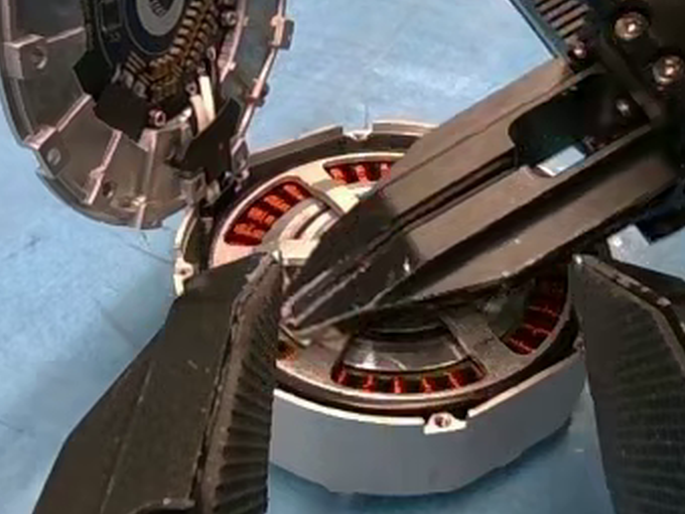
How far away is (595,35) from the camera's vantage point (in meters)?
0.134

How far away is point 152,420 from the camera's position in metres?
0.071

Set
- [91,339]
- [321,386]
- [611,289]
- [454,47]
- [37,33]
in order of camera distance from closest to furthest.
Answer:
[611,289] → [37,33] → [321,386] → [91,339] → [454,47]

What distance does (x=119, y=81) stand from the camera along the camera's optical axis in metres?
0.151

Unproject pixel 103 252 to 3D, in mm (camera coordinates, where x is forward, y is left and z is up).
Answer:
(214, 64, 1)

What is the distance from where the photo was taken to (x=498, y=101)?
14.5cm

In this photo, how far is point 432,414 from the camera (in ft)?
0.471

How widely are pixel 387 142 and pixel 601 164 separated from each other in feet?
0.266

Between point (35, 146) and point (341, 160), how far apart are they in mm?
90

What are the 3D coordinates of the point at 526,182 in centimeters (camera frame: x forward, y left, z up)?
(13.4, -3.1, 1.3)

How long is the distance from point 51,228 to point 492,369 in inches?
5.22

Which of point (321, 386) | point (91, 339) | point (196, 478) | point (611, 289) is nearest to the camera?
point (196, 478)

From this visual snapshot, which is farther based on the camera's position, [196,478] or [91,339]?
[91,339]

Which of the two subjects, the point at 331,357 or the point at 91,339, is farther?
the point at 91,339

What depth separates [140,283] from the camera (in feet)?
0.678

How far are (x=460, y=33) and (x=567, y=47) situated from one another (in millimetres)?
190

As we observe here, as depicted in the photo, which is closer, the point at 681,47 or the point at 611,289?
the point at 611,289

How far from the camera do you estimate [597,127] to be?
139 millimetres

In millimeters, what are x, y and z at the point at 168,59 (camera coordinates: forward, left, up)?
(164, 36, 41)

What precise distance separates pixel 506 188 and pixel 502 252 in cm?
1.1

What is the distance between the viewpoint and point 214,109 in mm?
178

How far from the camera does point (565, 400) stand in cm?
15.9

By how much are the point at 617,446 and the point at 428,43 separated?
243 millimetres
